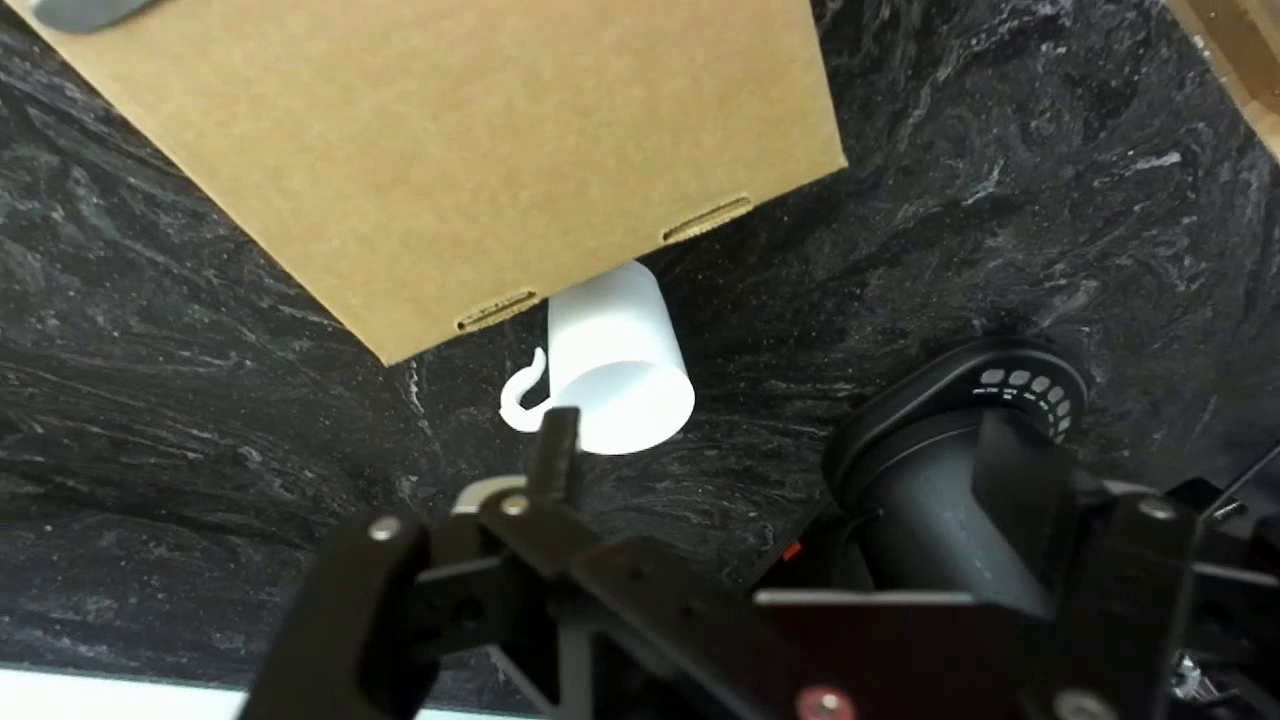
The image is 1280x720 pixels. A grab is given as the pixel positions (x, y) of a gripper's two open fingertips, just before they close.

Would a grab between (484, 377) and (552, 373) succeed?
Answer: Yes

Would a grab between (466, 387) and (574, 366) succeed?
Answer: Yes

